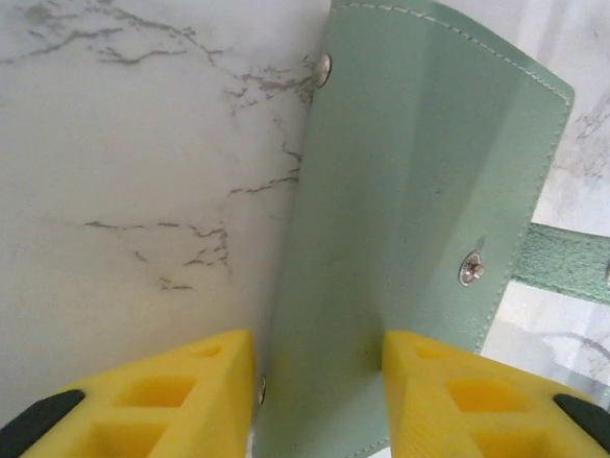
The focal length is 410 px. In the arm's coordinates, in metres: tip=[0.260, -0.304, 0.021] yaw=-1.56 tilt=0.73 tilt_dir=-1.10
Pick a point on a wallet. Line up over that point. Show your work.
Wallet: pixel (421, 185)
Going straight down, the gripper lands at: (318, 351)
Gap right in the picture: about 0.017 m
Gap up in the picture: about 0.039 m
Picture right, in the arm's axes = (cos(yaw), sin(yaw)) = (cos(-1.56), sin(-1.56)) = (0.011, -1.000)
Picture up, in the arm's axes = (-sin(yaw), cos(yaw)) = (1.000, 0.011)
Move = gap right * picture right + gap up * picture up = 0.017 * (0.011, -1.000) + 0.039 * (1.000, 0.011) = (0.039, -0.017) m
New position = tip + move = (0.260, -0.304) + (0.039, -0.017) = (0.299, -0.321) m
Distance to move = sqrt(0.039^2 + (-0.017)^2) = 0.043 m
Lined up before moving (within 0.02 m)? 0.043 >= 0.02, so no
